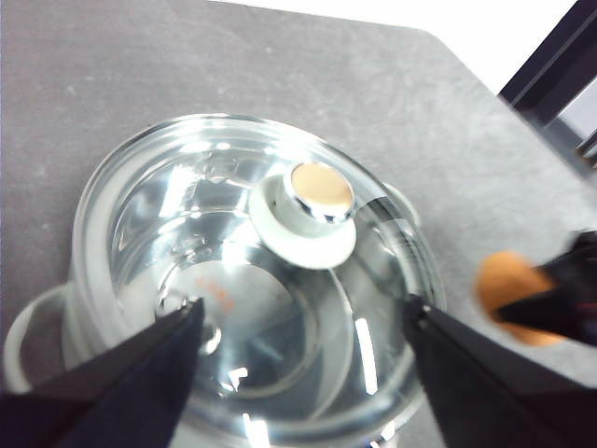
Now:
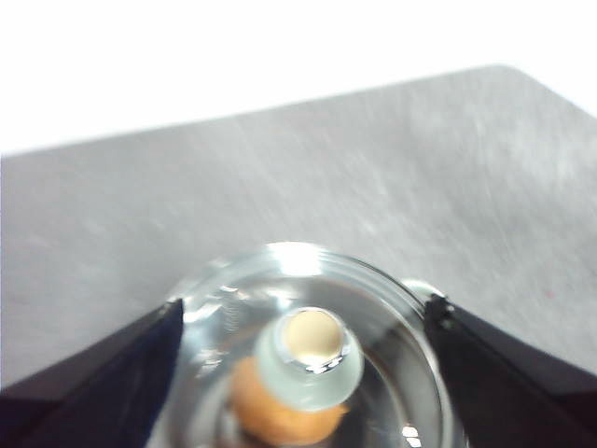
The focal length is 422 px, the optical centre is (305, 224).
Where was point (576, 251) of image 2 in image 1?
[480, 201]
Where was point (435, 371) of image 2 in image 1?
[398, 260]
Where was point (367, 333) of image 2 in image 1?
hidden
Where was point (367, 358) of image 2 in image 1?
hidden
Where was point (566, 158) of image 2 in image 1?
[475, 124]
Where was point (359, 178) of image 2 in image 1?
[300, 97]
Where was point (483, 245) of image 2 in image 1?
[409, 181]
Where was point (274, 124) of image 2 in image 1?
[211, 19]
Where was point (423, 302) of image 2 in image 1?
[391, 197]
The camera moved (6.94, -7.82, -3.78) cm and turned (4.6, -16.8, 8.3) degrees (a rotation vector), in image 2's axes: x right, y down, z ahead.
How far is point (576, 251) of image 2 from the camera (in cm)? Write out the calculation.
In image 1: (480, 201)
Lens distortion: small
Without the rotation = (480, 201) rotated by (-4.6, 16.8, -8.3) degrees = (645, 194)
Parallax in x = 645 - 576 = 69 px
Pixels from centre = 645 - 305 = 340 px
Depth = (focal length * move right - pixels from centre * move ahead) / parallax = (422 * 6.94 - 340 * (-3.78)) / 69 = (2928.68 - (-1285.2)) / 69 = 4213.88 / 69 = 61.1 cm
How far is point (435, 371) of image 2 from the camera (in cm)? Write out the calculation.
In image 1: (398, 260)
Lens distortion: small
Without the rotation = (398, 260) rotated by (-4.6, 16.8, -8.3) degrees = (550, 276)
Parallax in x = 550 - 435 = 115 px
Pixels from centre = 550 - 305 = 245 px
Depth = (focal length * move right - pixels from centre * move ahead) / parallax = (422 * 6.94 - 245 * (-3.78)) / 115 = (2928.68 - (-926.1)) / 115 = 3854.78 / 115 = 33.5 cm
